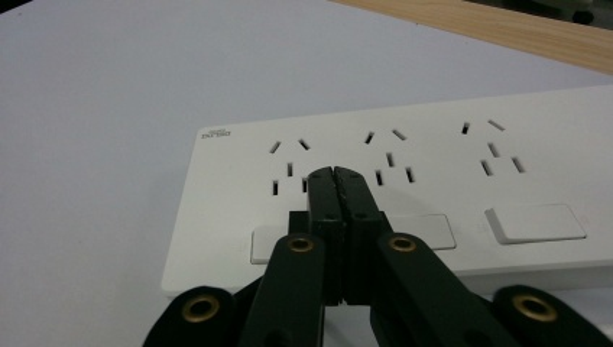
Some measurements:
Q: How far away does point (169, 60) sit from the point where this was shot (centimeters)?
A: 25.6 centimeters.
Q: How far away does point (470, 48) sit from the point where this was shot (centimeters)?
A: 22.1 centimeters.
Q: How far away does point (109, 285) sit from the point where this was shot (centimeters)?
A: 14.1 centimeters.
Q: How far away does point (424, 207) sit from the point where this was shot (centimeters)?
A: 12.0 centimeters.
